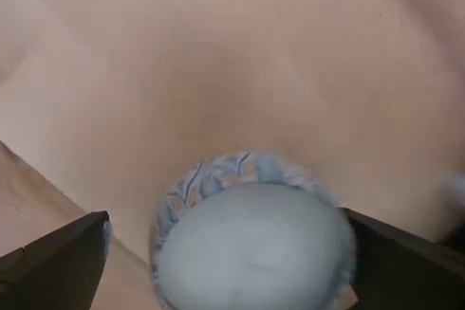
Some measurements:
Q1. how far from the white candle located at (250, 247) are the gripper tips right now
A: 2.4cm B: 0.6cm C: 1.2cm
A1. A

